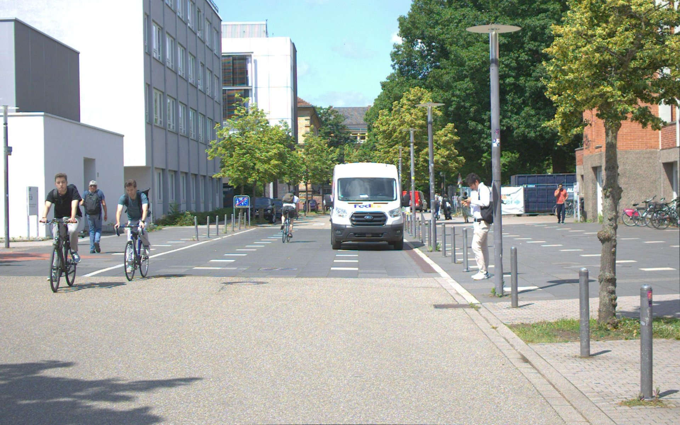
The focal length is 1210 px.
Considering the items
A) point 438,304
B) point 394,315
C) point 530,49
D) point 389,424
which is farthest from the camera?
point 530,49

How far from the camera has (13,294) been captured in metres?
17.6

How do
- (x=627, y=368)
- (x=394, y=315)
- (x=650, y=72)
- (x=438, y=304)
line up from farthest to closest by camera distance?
(x=438, y=304)
(x=394, y=315)
(x=650, y=72)
(x=627, y=368)

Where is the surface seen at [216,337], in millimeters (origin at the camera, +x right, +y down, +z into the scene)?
(-1253, 1324, 12502)

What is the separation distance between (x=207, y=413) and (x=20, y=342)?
4249mm

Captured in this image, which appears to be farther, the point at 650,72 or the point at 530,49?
the point at 530,49

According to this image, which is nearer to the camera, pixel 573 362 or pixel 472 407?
pixel 472 407

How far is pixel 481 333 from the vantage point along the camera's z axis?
1312 centimetres

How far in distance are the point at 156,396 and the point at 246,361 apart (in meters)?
1.81

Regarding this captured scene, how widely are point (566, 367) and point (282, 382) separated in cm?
252

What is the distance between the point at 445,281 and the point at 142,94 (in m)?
44.1

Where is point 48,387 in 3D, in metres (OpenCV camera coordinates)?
(-2.21, 1.36, 9.25)

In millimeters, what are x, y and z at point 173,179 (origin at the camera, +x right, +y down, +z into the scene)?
(-9271, -1605, 68445)

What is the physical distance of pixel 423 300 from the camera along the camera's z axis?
17.0 metres

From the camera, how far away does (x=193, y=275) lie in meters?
21.5

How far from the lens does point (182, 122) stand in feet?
235

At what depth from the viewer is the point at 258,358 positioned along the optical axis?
10972mm

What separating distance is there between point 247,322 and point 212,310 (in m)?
1.49

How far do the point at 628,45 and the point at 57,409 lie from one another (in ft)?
21.5

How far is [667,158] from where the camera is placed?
50.6 m

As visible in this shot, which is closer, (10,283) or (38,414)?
(38,414)

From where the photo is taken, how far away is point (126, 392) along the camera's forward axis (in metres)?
9.17

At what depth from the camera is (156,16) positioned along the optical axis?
204ft
